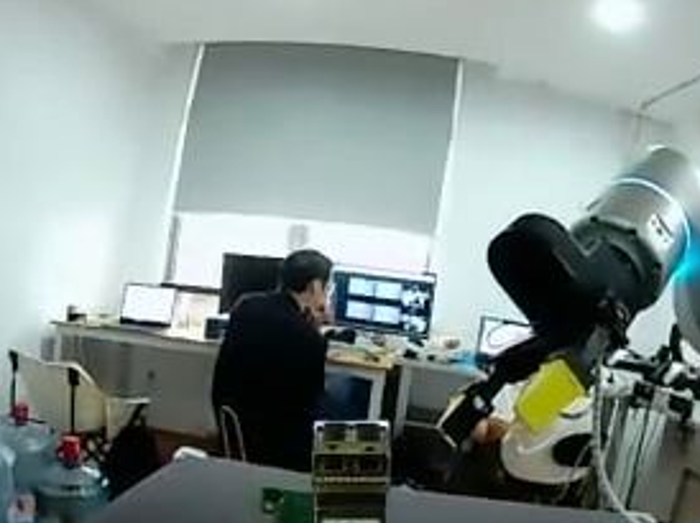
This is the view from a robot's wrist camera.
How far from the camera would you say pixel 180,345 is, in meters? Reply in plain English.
Pixel 180,345 appears at a camera distance of 2.46 m.
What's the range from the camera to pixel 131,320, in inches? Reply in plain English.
The camera is separated from pixel 131,320 by 108 in.
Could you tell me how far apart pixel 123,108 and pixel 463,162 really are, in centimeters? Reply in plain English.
Pixel 123,108 and pixel 463,162 sit about 206 cm from each other.
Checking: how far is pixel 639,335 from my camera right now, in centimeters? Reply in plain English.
The camera is separated from pixel 639,335 by 287 cm.
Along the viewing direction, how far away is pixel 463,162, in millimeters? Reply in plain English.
Seen from the camera, pixel 463,162 lies at a depth of 3146 mm.
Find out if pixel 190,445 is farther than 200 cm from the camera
Yes
